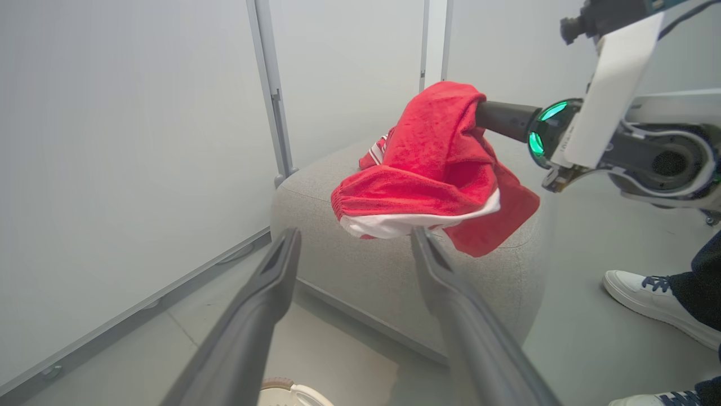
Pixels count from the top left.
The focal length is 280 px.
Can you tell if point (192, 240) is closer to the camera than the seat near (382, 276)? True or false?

false

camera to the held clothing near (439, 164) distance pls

roughly 17.7 centimeters

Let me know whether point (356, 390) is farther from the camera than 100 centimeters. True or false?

false

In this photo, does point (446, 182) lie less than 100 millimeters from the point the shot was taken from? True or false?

false

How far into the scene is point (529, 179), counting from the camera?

roughly 50.6 centimeters

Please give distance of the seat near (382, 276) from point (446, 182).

roughly 31.4 centimeters

